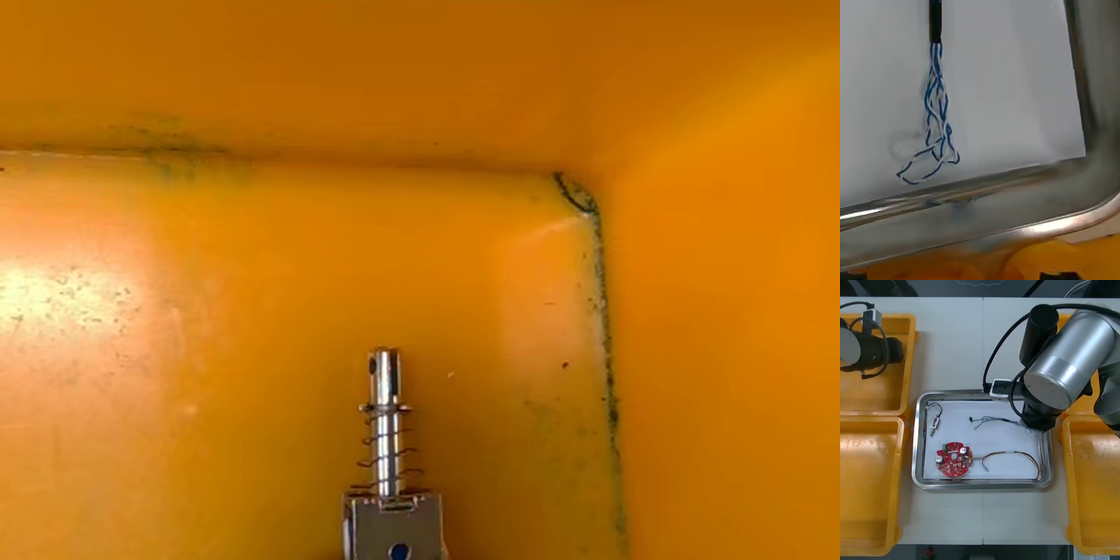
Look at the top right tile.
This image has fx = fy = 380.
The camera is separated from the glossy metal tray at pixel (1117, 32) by 15 cm.
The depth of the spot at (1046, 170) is 20 cm.
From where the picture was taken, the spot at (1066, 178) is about 20 cm away.
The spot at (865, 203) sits 20 cm from the camera.
